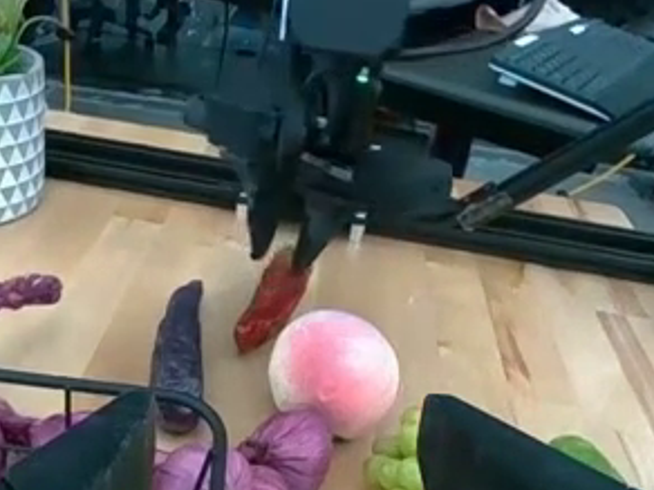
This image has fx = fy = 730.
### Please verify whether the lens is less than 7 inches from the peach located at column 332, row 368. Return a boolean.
false

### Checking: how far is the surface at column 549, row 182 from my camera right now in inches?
26.7 inches

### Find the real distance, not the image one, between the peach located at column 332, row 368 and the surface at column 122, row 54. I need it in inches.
129.9 inches

